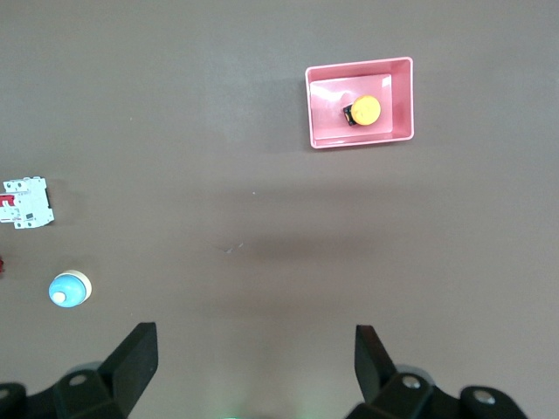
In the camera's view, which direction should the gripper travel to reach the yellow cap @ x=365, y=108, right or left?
Right.
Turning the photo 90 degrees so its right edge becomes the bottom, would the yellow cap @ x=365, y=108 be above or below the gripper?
Below.
